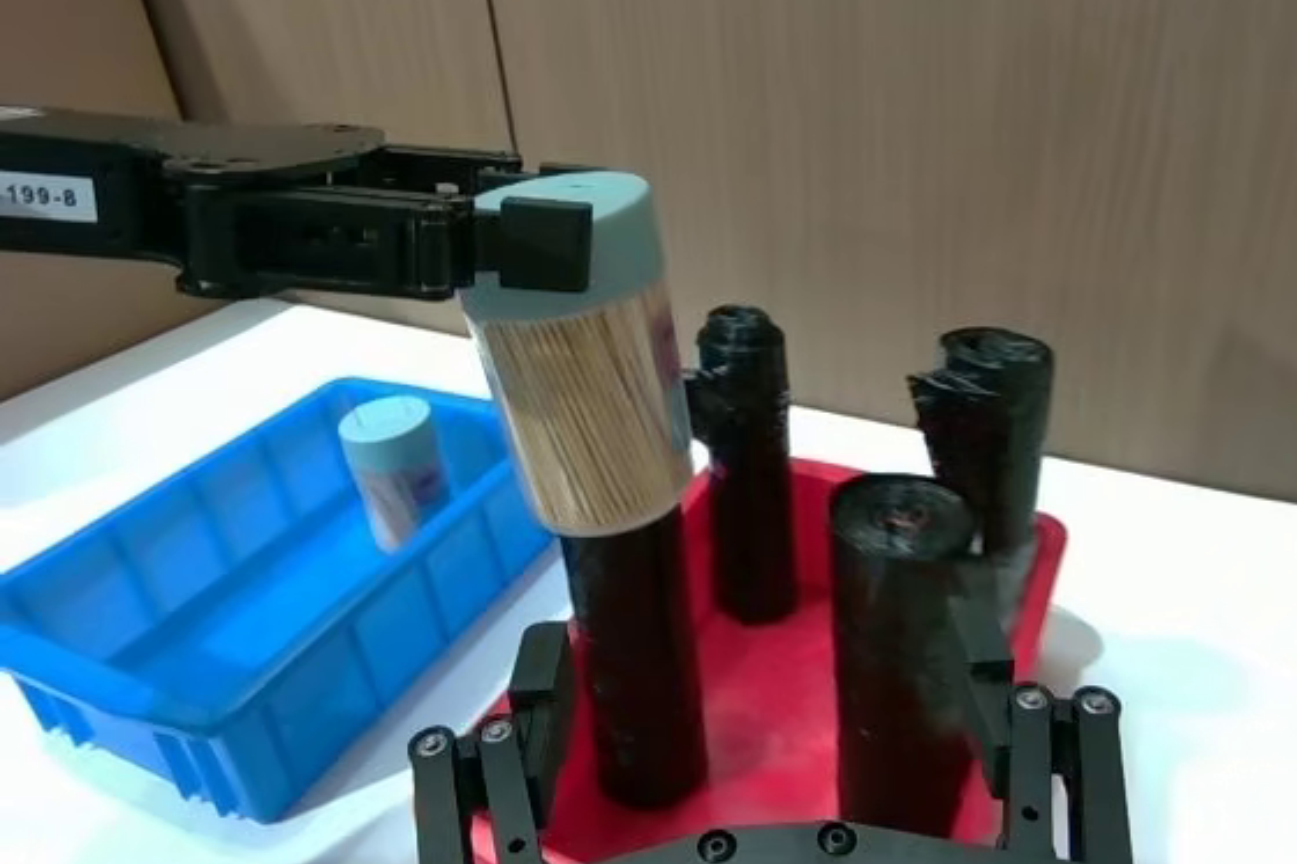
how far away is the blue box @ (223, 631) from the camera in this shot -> It's about 0.479 m away.
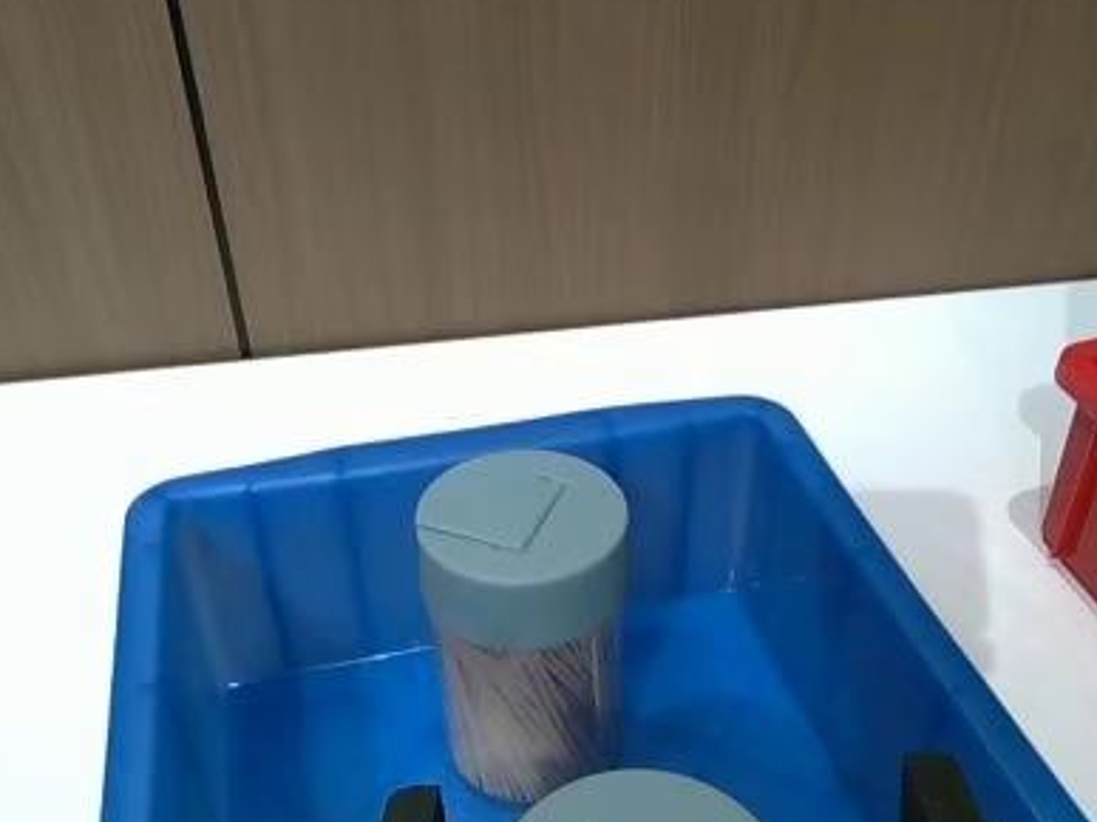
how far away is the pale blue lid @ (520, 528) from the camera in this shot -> It's about 0.247 m away.
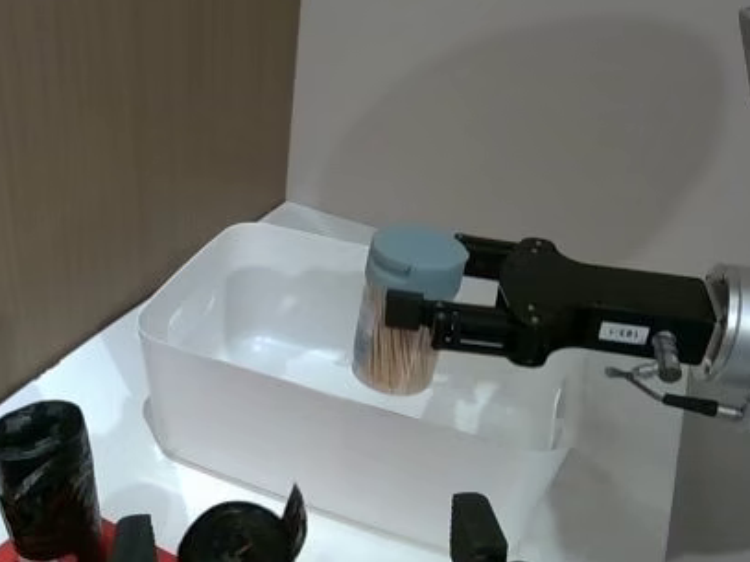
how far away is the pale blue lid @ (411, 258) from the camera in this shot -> It's about 0.359 m away.
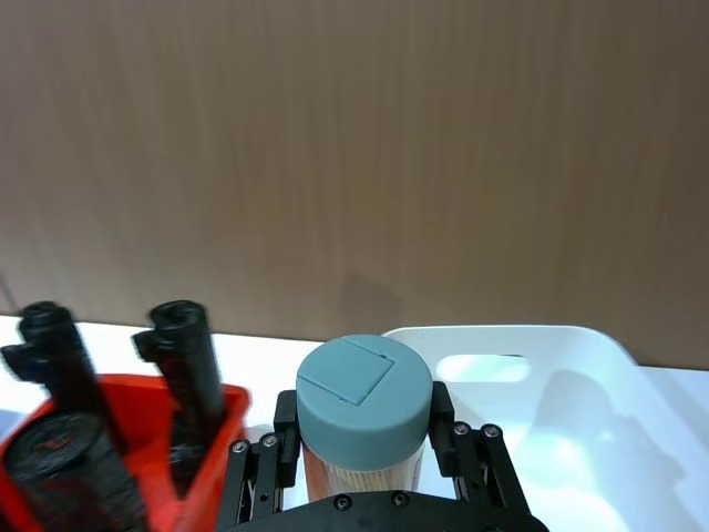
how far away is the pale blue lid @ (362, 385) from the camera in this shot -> It's about 0.139 m away.
